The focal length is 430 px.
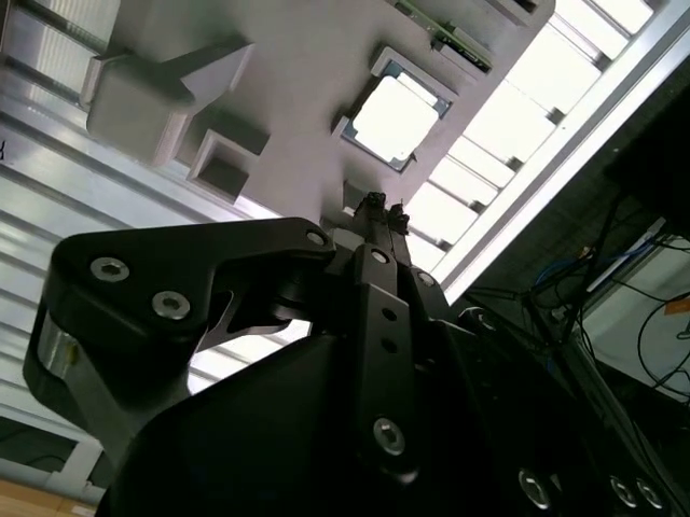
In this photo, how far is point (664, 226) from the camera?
0.975 metres

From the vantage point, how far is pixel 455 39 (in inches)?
9.19

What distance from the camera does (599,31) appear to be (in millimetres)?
258

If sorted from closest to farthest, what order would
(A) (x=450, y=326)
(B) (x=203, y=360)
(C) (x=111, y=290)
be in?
(C) (x=111, y=290), (A) (x=450, y=326), (B) (x=203, y=360)

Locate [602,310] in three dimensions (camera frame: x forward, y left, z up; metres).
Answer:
(1.262, -0.770, -0.161)

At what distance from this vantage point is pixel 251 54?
0.261 metres

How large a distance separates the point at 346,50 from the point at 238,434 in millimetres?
250

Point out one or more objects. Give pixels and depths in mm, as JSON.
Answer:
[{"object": "cpu", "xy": [392, 117], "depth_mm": 266}]

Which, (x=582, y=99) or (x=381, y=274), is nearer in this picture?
(x=381, y=274)

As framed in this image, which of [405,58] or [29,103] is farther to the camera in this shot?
[29,103]

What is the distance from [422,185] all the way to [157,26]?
0.644ft

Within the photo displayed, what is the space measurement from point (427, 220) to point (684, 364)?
153.2 cm

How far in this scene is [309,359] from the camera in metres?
0.081

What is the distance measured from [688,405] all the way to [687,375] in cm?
19.0

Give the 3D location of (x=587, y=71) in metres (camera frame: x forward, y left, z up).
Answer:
(0.270, -0.156, 0.118)

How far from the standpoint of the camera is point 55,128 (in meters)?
0.294

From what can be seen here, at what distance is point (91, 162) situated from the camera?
1.004 ft

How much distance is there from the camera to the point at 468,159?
0.992ft
